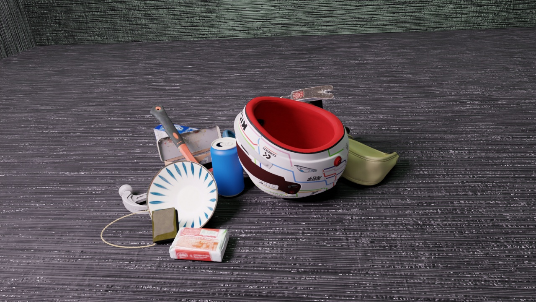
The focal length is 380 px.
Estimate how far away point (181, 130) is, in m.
1.29
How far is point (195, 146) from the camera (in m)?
1.12
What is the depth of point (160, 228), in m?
0.87
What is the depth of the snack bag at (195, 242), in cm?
83.9
